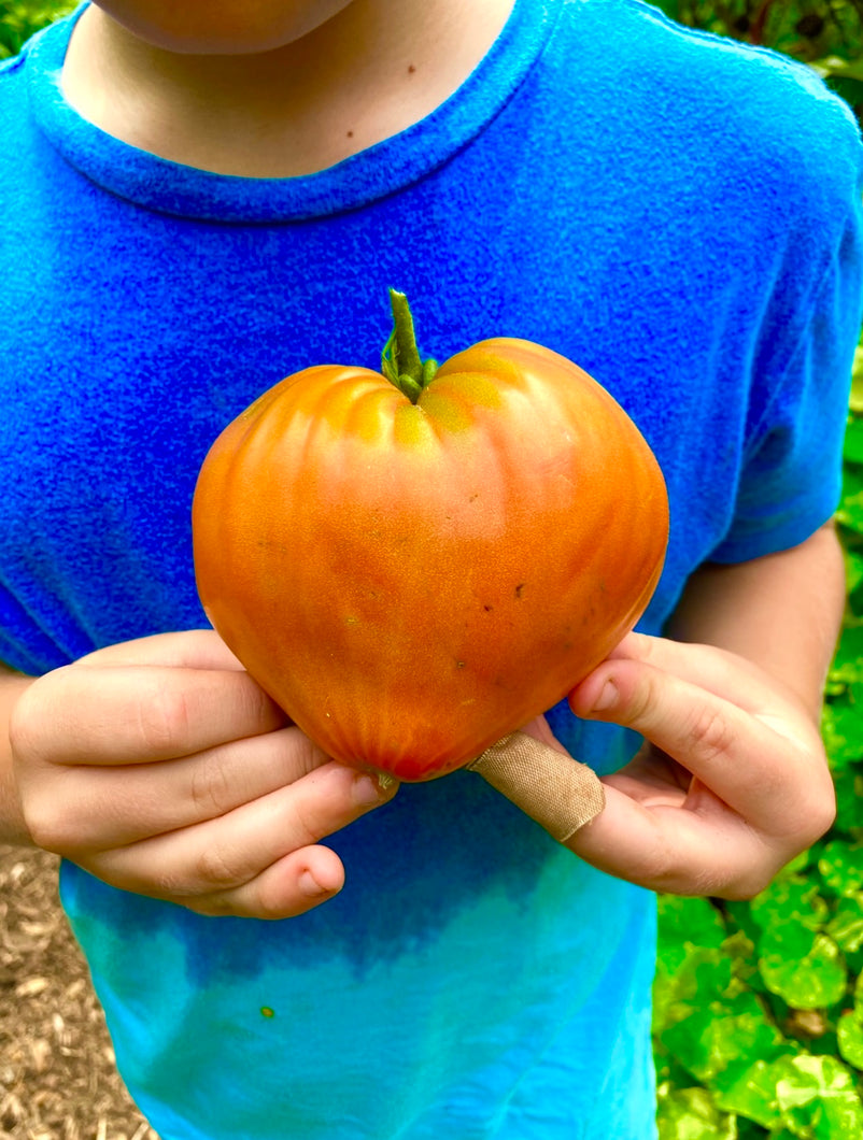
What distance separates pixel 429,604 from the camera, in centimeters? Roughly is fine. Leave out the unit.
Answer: 37
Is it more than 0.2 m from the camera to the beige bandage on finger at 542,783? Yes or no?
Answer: Yes.
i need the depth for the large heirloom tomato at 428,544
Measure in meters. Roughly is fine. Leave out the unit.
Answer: 0.37
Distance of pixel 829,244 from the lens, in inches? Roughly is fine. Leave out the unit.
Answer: 19
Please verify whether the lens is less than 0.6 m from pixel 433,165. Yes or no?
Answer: Yes.
